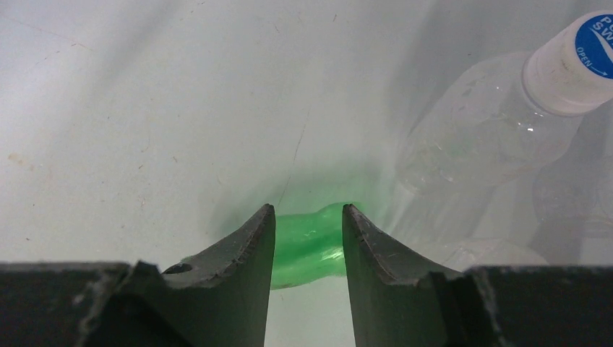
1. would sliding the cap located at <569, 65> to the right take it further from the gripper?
yep
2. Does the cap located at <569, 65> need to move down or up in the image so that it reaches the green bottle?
down
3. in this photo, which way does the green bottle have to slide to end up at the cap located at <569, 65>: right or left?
right
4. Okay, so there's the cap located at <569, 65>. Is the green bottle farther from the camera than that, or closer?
farther
